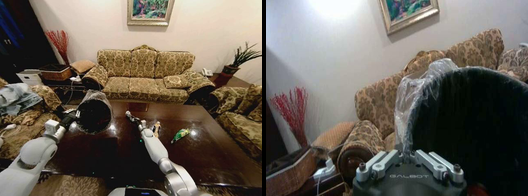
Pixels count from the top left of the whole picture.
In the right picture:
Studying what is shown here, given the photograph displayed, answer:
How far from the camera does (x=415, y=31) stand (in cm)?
208.1

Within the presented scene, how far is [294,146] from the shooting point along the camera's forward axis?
6.685 ft

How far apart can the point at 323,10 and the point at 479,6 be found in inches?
89.22

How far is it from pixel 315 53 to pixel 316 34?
0.20 metres

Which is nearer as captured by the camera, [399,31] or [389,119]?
[389,119]

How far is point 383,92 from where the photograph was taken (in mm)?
1796

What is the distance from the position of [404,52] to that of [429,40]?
406 millimetres

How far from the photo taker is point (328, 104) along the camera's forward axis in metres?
2.03

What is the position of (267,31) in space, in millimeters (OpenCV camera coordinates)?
(-1733, -665, 1896)

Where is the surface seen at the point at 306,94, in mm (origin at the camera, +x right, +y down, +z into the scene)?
(-1285, -41, 1995)

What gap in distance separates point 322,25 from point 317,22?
0.204 feet

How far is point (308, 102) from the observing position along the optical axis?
200.4 cm

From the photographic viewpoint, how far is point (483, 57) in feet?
5.99

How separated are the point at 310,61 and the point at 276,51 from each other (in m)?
0.44

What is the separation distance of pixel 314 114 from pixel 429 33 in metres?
1.90

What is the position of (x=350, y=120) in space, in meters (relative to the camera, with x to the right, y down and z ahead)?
(-0.681, 0.250, 2.073)

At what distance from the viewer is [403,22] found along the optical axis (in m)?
2.05

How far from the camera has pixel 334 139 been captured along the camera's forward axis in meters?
1.57

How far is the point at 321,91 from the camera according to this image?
79.29 inches
